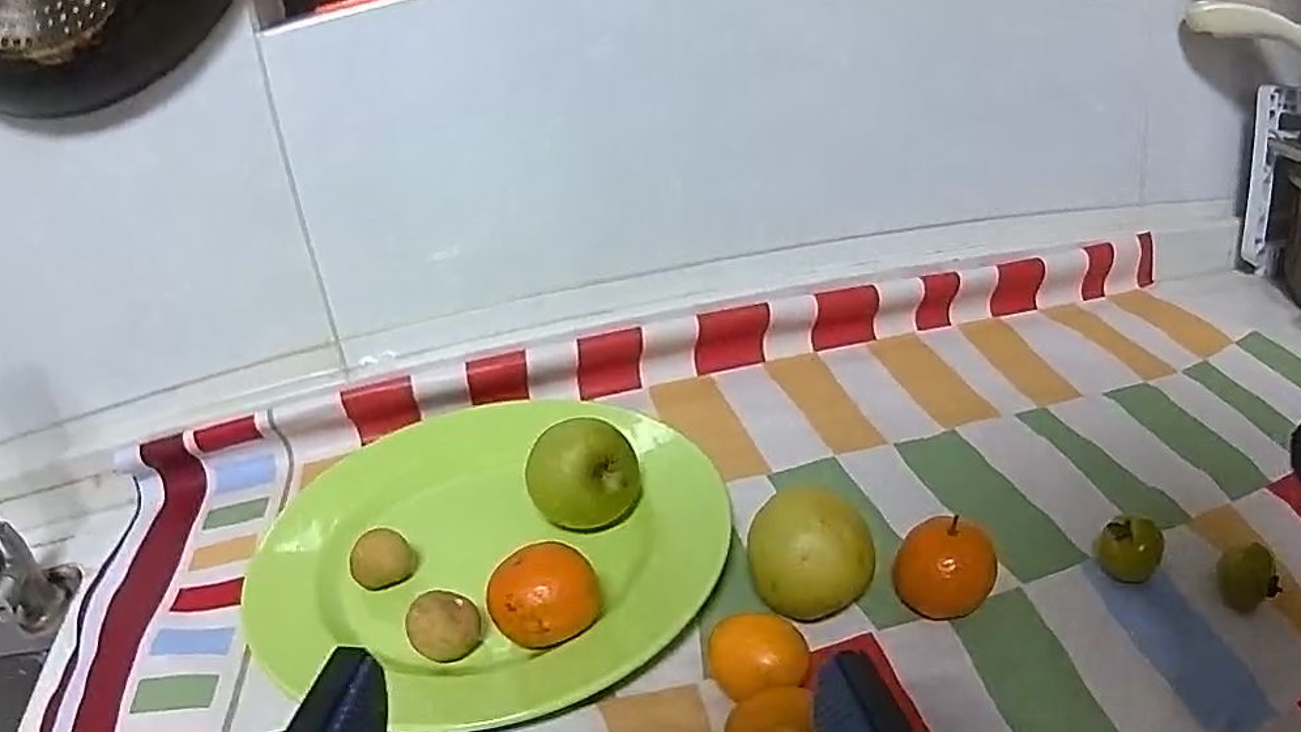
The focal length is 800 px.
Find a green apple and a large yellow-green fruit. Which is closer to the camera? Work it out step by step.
Green apple: at (583, 480), depth: about 34.0 cm
Large yellow-green fruit: at (807, 545), depth: about 28.2 cm
Depths: 28.2 < 34.0
Closer to the camera: large yellow-green fruit
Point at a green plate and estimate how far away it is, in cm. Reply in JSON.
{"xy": [446, 480], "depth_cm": 40.8}
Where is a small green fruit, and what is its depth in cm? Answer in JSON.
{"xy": [1127, 545], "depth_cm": 27.2}
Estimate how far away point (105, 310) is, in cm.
40.8
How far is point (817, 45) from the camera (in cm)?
40.9
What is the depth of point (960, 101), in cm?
43.8
